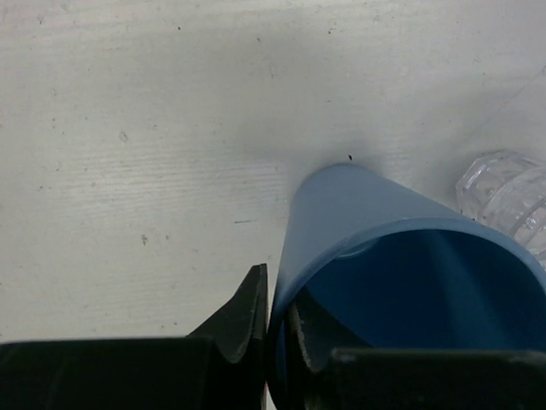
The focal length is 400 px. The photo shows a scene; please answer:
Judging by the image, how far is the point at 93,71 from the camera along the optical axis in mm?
206

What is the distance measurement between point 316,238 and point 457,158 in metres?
0.14

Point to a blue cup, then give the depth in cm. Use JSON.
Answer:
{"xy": [421, 273], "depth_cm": 18.3}

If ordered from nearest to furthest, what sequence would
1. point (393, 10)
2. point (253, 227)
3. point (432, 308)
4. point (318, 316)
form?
point (318, 316)
point (432, 308)
point (393, 10)
point (253, 227)

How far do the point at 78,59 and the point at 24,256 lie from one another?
0.13m

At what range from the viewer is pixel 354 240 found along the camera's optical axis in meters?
0.10

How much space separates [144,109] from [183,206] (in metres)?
0.06

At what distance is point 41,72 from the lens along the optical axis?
0.21 metres

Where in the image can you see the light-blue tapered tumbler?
(391, 232)

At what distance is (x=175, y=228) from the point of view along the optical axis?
242 millimetres

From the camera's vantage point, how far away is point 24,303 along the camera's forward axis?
26.8 centimetres

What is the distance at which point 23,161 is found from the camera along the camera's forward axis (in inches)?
8.94

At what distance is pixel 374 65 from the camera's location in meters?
0.20

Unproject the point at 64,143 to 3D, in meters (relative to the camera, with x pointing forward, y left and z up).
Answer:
(0.222, 0.117, 0.034)

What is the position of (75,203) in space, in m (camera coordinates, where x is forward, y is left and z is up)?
(0.237, 0.119, 0.001)

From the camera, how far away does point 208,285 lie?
0.26m

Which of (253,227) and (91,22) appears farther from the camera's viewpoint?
(253,227)

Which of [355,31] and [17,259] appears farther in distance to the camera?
[17,259]
